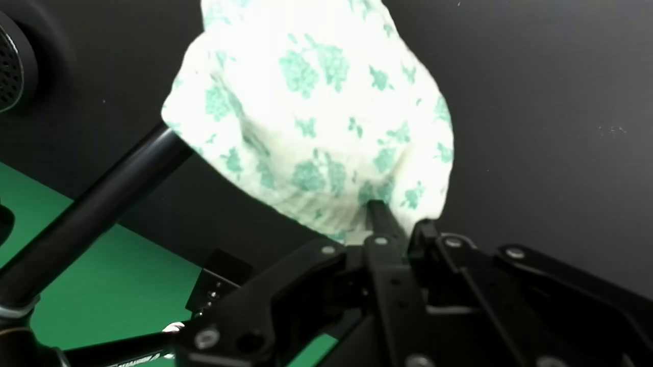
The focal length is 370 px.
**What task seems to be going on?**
A gripper seems to be picking up or moving a piece of cloth.

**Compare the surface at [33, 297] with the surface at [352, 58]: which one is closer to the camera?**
surface at [352, 58]

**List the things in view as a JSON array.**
["patterned cloth", "black gripper", "black bars", "dark surface", "green area", "round part with small holes"]

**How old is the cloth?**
I can't tell the cloth's age from the photo.

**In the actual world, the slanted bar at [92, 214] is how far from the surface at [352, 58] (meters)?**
0.137

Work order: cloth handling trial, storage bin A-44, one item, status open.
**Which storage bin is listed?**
Bin A-44

